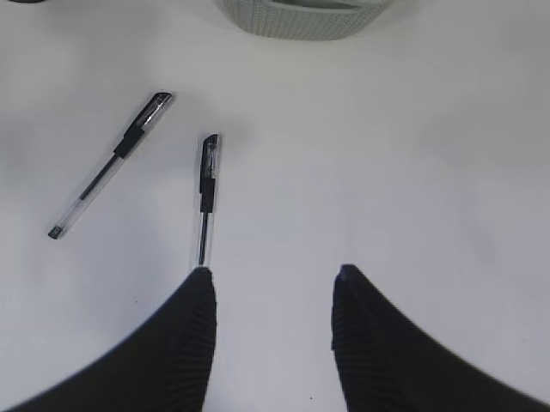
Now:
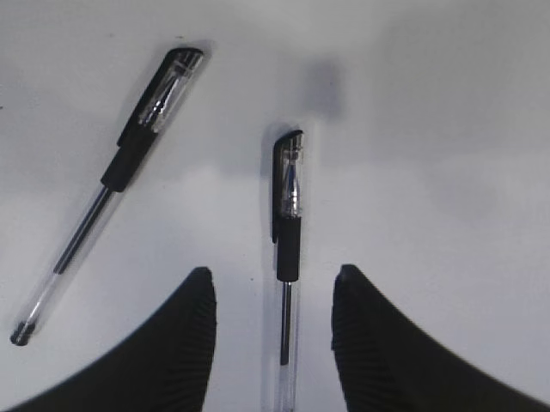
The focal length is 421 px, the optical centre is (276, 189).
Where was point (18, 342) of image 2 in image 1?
[53, 236]
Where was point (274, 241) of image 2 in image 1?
[200, 192]
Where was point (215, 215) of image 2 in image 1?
[170, 175]
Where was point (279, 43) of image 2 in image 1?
[209, 95]
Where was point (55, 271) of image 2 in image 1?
[79, 198]
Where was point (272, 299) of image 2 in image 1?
[197, 225]
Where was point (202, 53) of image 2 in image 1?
[171, 96]
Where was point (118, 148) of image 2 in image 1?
[123, 137]
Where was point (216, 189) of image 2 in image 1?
[172, 162]
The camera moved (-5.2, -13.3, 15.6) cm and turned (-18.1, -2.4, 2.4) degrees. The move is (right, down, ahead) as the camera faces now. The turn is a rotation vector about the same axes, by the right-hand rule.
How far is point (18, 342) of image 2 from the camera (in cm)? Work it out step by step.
In image 1: (53, 236)
Lens distortion: small
With the camera's turn undone = (53, 236) rotated by (18.1, 2.4, -2.4) degrees = (72, 111)
Shift in y = 111 - 342 = -231 px
Pixels from centre = 111 - 189 = -78 px
Depth = (focal length * move down - pixels from centre * move ahead) / shift = (421 * (-13.3) - (-78) * 15.6) / (-231) = (-5599.3 - (-1216.8)) / (-231) = -4382.5 / (-231) = 19.0 cm
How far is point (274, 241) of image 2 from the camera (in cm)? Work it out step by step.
In image 1: (200, 192)
Lens distortion: small
With the camera's turn undone = (200, 192) rotated by (18.1, 2.4, -2.4) degrees = (212, 58)
Shift in y = 58 - 241 = -183 px
Pixels from centre = 58 - 189 = -131 px
Depth = (focal length * move down - pixels from centre * move ahead) / shift = (421 * (-13.3) - (-131) * 15.6) / (-183) = (-5599.3 - (-2043.6)) / (-183) = -3555.7 / (-183) = 19.4 cm
